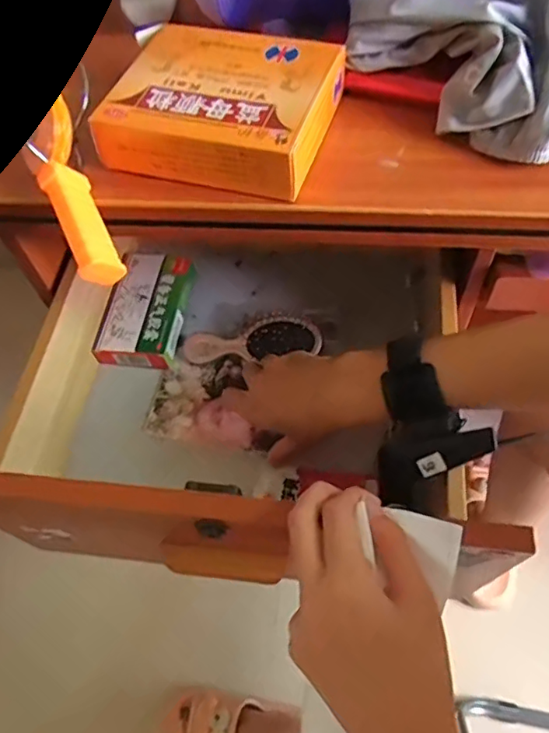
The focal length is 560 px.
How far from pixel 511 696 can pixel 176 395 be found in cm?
71.8

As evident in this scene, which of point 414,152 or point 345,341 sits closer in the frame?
point 414,152

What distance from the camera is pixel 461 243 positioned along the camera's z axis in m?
0.38

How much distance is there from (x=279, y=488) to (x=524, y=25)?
0.38 m

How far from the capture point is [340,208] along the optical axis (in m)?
0.36

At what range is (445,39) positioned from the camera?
376 millimetres

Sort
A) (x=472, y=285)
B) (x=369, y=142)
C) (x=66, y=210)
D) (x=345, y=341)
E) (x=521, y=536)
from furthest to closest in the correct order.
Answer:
(x=345, y=341), (x=472, y=285), (x=369, y=142), (x=66, y=210), (x=521, y=536)

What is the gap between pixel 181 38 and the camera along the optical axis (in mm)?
406

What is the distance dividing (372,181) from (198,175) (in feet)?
0.39

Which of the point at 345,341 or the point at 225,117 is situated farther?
the point at 345,341

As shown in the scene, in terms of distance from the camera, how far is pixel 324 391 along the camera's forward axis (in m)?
0.40

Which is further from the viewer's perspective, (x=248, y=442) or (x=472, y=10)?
(x=248, y=442)

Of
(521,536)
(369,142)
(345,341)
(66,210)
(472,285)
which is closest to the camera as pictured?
(521,536)

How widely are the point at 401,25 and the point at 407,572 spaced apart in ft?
1.15

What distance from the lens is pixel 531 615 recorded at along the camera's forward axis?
0.85 m

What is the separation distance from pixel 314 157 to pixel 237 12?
0.529 ft

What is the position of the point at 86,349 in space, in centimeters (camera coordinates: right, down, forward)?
(-18.4, -1.6, 54.4)

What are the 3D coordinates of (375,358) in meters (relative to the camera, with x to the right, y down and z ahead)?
(0.070, -0.006, 0.389)

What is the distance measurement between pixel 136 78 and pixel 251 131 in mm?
101

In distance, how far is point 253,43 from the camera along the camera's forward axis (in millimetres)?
398

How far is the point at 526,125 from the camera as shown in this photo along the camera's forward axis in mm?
360

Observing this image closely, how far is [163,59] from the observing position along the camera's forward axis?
0.39 m

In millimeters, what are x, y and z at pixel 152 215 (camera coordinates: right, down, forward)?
(-85, -106, 390)
